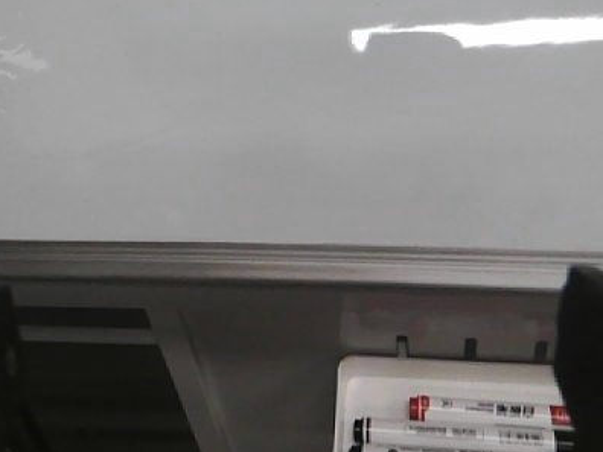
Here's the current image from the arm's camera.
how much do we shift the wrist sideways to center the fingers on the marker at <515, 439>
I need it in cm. right by 12.8cm
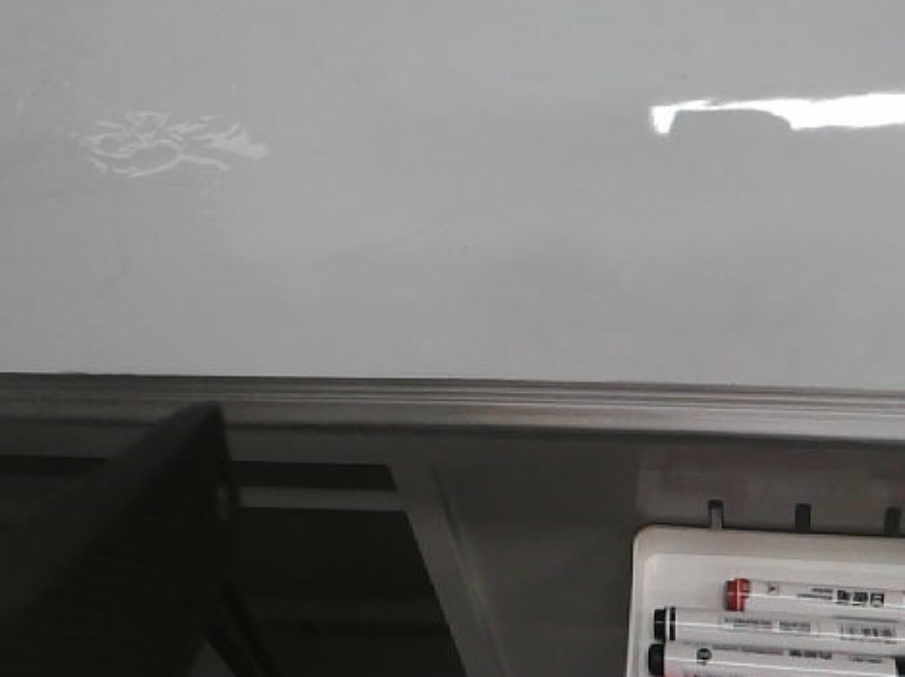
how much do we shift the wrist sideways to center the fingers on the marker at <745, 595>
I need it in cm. right by 7.9cm
